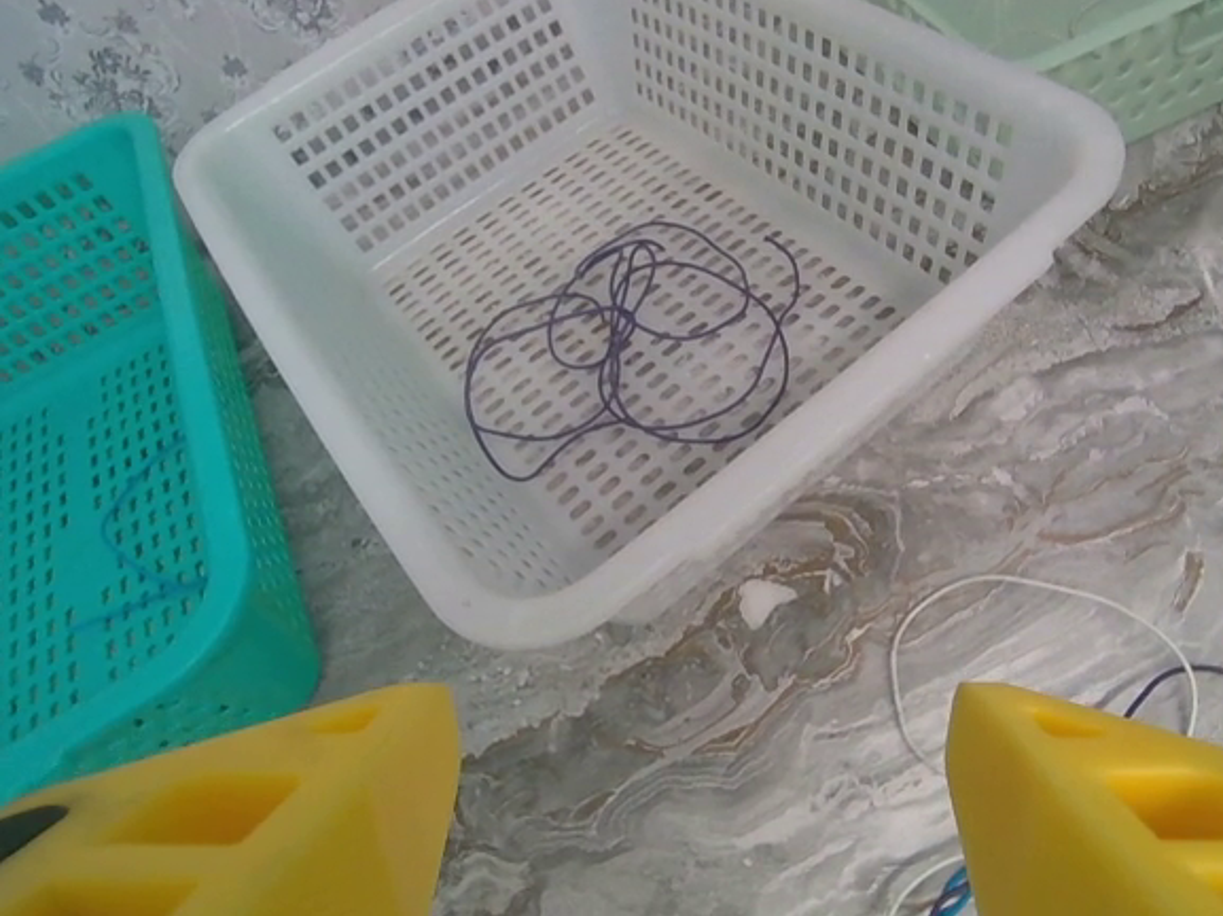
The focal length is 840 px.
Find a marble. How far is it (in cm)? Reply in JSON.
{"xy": [1141, 437], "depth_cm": 31.8}
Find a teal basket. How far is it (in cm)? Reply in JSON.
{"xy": [153, 626], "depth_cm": 36.6}
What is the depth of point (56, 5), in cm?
42.6
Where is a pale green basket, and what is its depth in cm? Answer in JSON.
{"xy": [1160, 11], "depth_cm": 33.0}
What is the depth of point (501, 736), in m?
0.308
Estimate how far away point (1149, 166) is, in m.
0.393
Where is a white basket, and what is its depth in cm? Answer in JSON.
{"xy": [615, 71], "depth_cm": 48.3}
